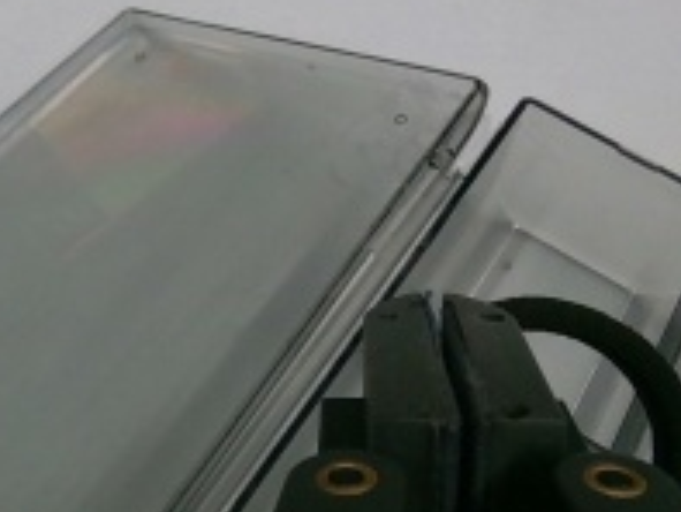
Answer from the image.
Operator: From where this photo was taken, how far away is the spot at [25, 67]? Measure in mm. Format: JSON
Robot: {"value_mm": 235}
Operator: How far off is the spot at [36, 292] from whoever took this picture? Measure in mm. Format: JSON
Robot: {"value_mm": 195}
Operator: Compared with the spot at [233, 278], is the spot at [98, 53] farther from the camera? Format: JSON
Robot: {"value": true}
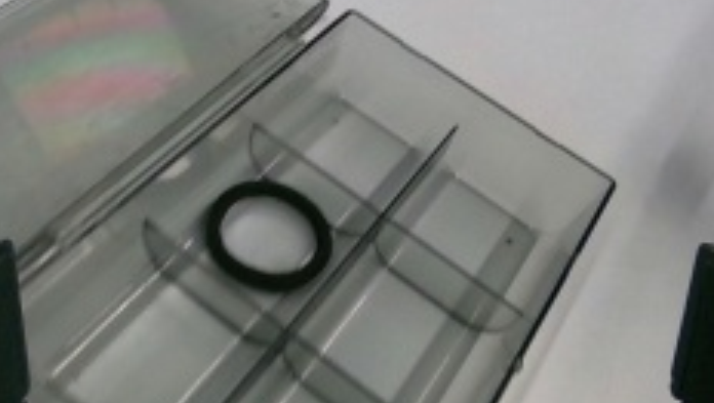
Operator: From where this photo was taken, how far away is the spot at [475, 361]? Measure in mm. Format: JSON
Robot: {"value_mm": 247}
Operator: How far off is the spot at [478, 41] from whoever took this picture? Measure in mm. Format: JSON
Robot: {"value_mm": 356}
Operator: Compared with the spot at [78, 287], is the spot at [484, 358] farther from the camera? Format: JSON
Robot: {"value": true}
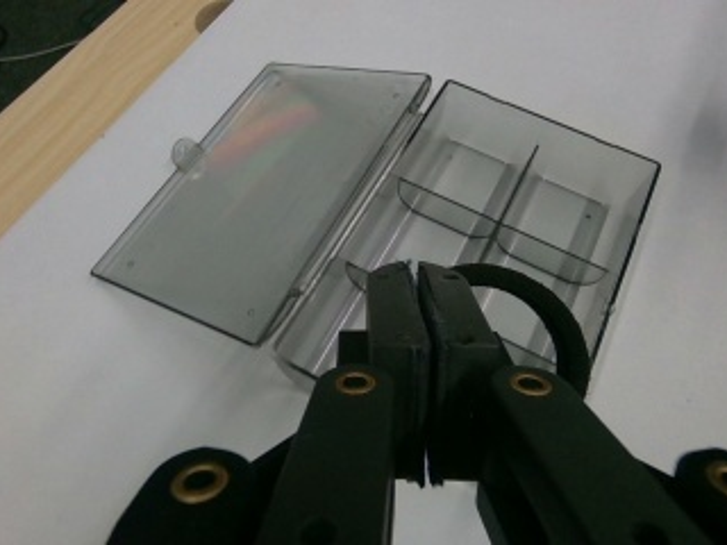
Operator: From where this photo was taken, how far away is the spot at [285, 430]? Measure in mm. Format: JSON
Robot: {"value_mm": 239}
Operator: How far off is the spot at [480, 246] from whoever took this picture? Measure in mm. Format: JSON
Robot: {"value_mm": 280}
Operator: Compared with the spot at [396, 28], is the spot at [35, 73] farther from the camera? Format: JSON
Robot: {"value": true}
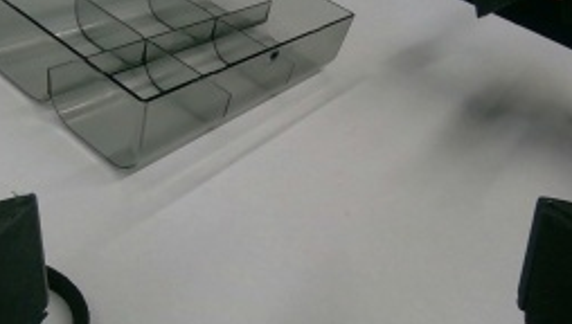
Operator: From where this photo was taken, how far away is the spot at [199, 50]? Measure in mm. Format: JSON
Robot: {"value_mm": 306}
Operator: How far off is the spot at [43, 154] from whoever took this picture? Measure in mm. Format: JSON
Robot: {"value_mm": 215}
